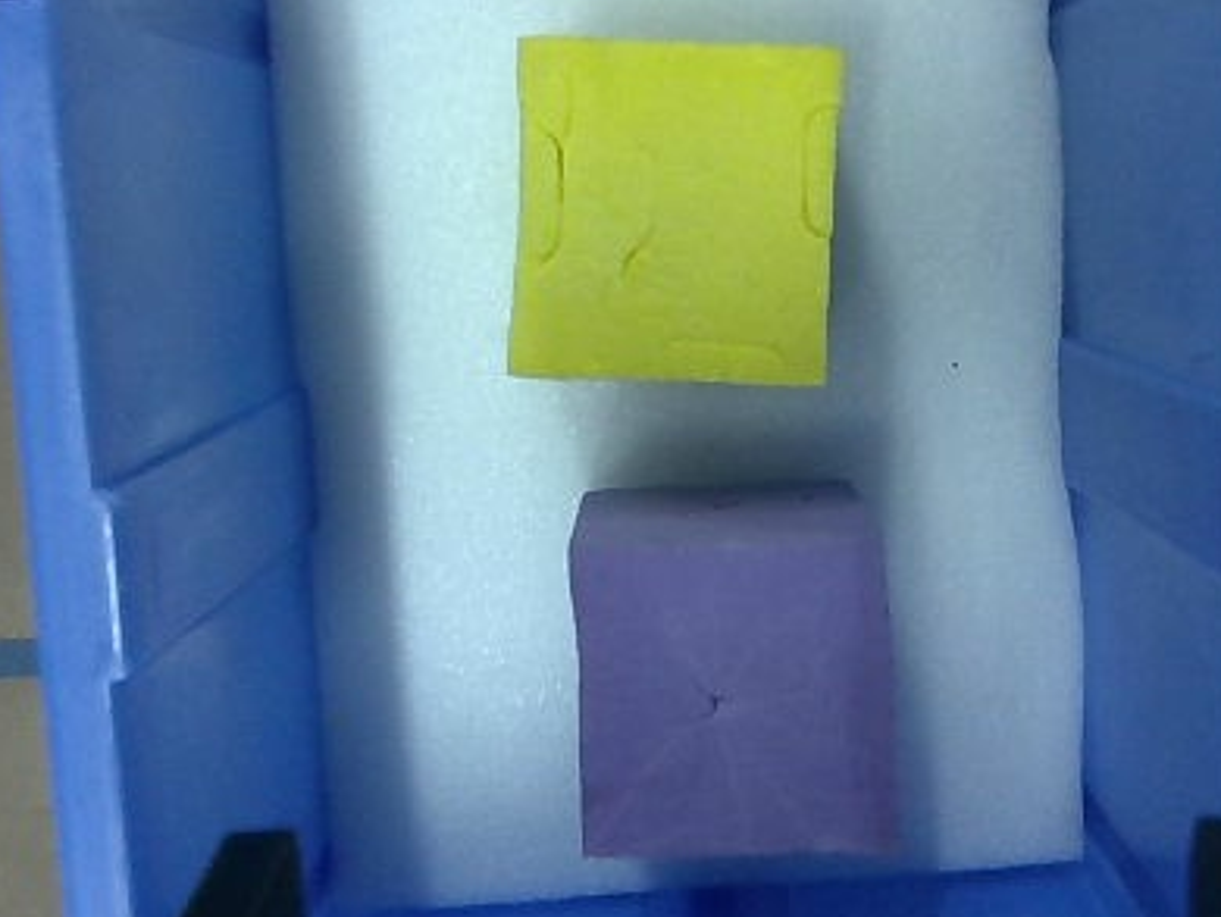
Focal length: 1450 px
Set the gripper width for the yellow block at pixel [671, 208]: how wide is it in inches? A rough figure will do. Format: JSON

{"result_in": 2}

Which has the larger depth value, the purple block at pixel [731, 671] or the white foam at pixel [396, 527]? Format: JSON

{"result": "white foam"}

Between the white foam at pixel [396, 527] and the purple block at pixel [731, 671], how far is it in inches? A rough figure will do. Format: JSON

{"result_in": 4}

